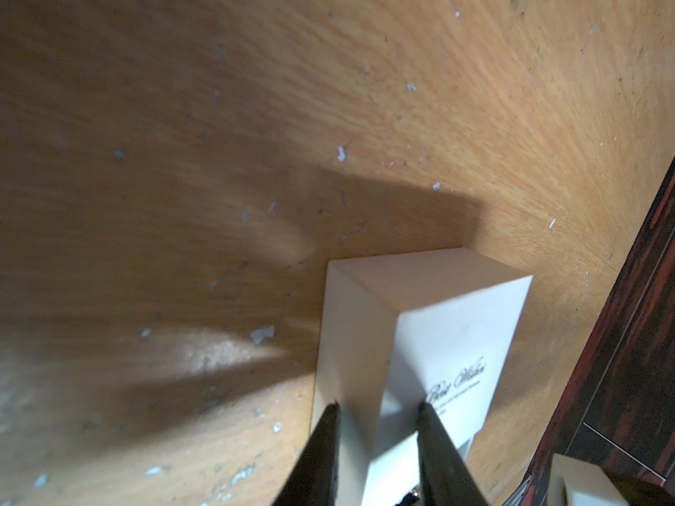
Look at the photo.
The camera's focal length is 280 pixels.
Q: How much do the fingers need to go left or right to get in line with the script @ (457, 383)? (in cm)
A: Approximately 3.1 centimeters to the right.
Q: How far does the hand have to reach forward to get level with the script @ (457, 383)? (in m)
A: About 0.007 meters, forward only.
